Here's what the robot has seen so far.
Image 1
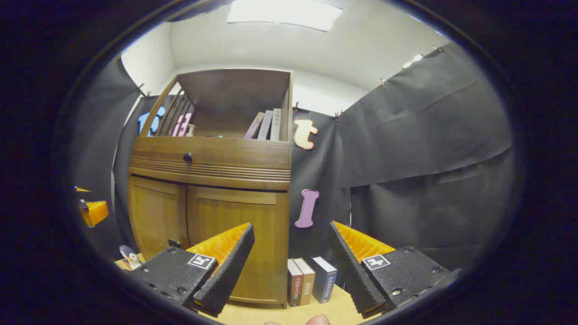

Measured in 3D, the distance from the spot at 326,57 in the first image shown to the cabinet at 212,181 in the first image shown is 226.5cm.
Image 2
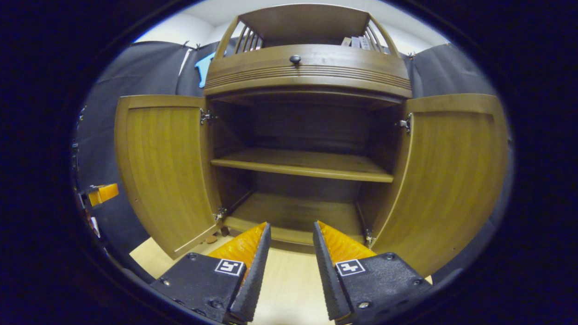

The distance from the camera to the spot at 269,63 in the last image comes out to 29.7cm.
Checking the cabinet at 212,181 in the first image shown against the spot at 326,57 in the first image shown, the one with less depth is the cabinet at 212,181 in the first image shown.
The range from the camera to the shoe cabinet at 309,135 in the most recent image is 65.9cm.
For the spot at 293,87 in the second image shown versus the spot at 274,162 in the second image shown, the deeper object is the spot at 274,162 in the second image shown.
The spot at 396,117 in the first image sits 61.0cm from the camera.
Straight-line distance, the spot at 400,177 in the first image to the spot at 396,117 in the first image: 36.3cm.
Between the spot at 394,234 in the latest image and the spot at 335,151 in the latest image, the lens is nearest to the spot at 394,234 in the latest image.
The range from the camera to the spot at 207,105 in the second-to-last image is 73.3cm.
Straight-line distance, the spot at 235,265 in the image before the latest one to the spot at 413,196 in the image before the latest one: 74.0cm.
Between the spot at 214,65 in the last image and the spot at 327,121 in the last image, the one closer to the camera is the spot at 214,65 in the last image.
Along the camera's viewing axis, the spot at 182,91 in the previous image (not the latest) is 58.6cm out.
